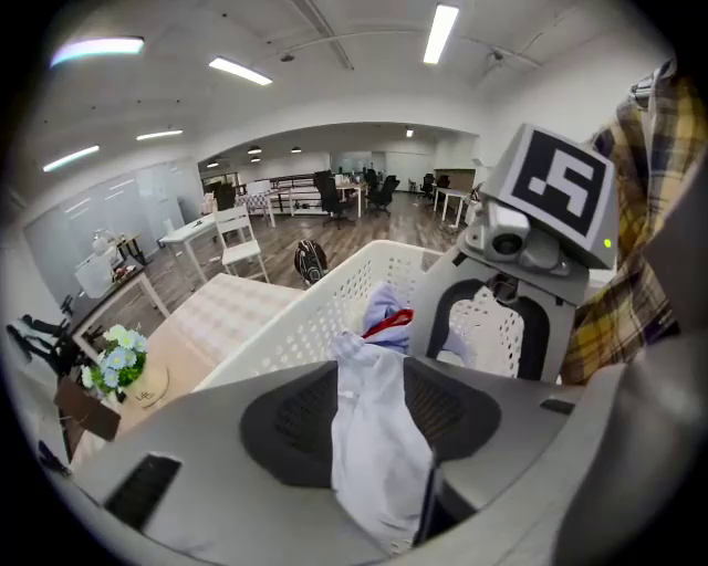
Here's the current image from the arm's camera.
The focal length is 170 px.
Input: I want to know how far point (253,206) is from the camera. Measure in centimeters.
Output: 300.9
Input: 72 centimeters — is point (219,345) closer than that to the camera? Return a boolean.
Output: true
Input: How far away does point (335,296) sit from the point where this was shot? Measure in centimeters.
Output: 22.7
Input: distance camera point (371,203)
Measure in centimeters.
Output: 476.1
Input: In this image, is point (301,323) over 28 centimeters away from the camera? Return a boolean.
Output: false
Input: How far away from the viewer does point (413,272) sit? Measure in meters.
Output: 0.283
